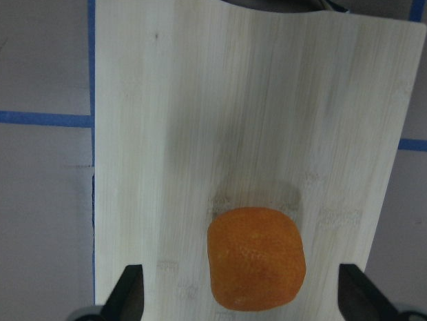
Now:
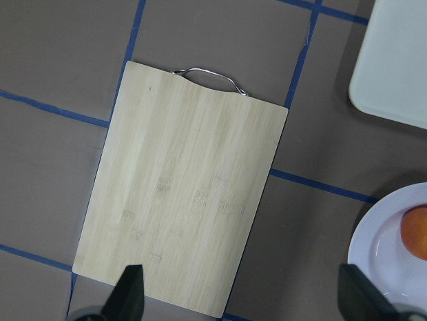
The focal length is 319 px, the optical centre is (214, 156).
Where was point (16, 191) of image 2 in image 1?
out of view
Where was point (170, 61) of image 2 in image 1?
out of view
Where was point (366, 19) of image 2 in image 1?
out of view
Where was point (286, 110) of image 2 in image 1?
[424, 27]
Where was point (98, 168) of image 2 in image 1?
[96, 204]
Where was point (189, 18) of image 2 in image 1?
out of view
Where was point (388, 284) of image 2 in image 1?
out of view
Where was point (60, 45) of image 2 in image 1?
out of view
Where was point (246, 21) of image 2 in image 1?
out of view
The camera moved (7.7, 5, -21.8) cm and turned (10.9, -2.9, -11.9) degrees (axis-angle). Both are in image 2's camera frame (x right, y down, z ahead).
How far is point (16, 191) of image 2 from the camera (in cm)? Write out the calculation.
In image 1: out of view, so can't triangulate
Depth by eye ≈ 49.2 cm
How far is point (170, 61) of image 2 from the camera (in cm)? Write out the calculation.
In image 1: out of view, so can't triangulate
Depth by eye ≈ 45.9 cm
